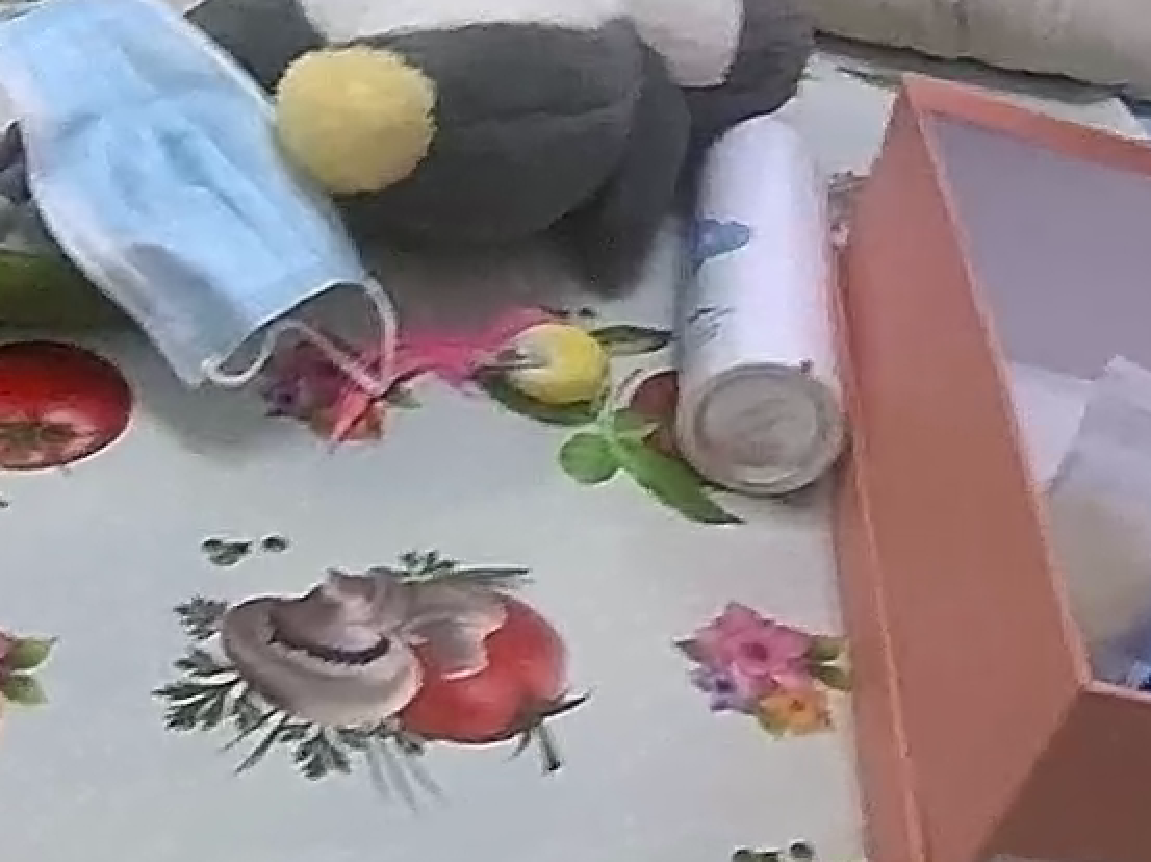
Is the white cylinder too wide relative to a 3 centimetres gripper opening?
Yes
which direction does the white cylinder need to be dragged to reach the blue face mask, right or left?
Left
